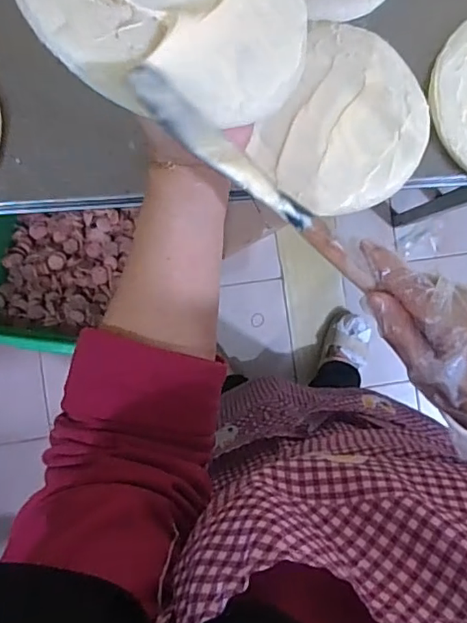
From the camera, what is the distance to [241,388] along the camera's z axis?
0.867 m

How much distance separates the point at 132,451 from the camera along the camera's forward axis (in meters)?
0.318

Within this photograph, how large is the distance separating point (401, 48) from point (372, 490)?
0.490 metres

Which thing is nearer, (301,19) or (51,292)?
(301,19)

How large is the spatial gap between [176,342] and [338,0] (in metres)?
0.416

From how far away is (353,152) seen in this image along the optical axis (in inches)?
20.84

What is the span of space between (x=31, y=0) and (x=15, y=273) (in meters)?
0.740

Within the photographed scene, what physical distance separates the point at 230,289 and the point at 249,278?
5.4 centimetres

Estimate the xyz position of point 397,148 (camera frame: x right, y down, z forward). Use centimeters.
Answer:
(16.8, -16.8, 52.9)

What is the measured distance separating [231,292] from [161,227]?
38.83 inches

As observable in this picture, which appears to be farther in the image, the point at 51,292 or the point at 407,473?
the point at 51,292

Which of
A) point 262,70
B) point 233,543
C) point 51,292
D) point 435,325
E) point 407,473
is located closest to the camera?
point 233,543

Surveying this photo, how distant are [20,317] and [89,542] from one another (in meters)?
0.746

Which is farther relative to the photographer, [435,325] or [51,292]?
[51,292]

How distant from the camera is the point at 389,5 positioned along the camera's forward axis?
0.540 metres

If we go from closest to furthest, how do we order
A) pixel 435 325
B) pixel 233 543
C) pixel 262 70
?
1. pixel 233 543
2. pixel 435 325
3. pixel 262 70

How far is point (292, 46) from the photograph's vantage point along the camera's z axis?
1.138 feet

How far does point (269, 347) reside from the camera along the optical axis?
134.7 centimetres

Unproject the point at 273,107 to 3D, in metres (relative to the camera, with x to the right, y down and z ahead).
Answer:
(0.026, -0.133, 0.339)

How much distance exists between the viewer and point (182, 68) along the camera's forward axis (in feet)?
0.993

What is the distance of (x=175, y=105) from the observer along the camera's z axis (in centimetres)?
28.6

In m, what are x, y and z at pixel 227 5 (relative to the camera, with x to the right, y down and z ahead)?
(-0.003, -0.192, 0.326)

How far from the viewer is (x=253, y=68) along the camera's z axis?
32.7 centimetres
